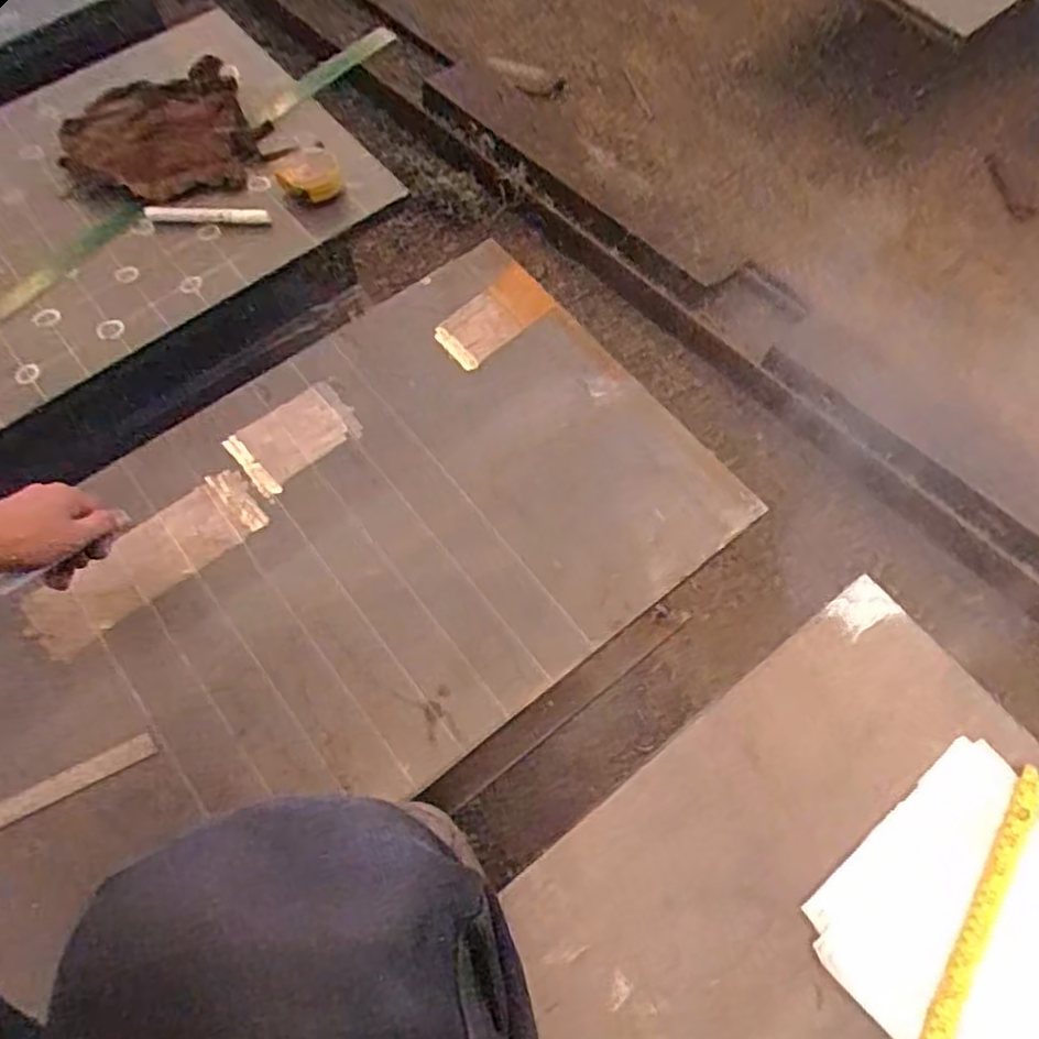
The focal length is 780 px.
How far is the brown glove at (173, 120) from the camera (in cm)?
94.5
